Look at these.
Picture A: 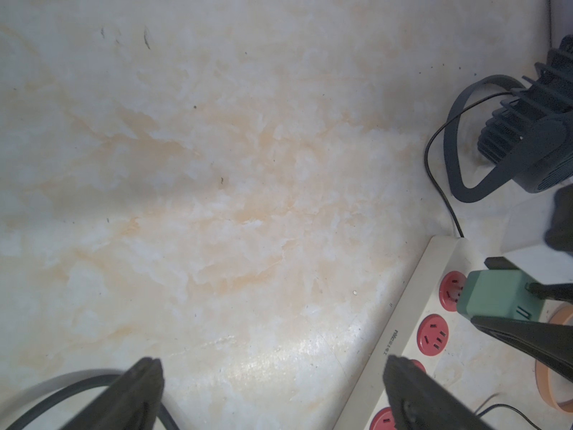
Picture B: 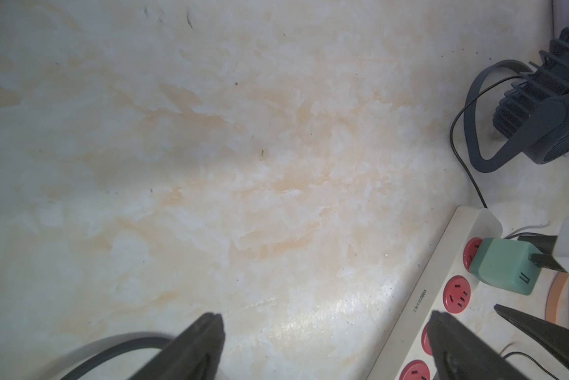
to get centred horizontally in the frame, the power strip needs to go left.
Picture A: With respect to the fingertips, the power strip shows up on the right side of the frame.
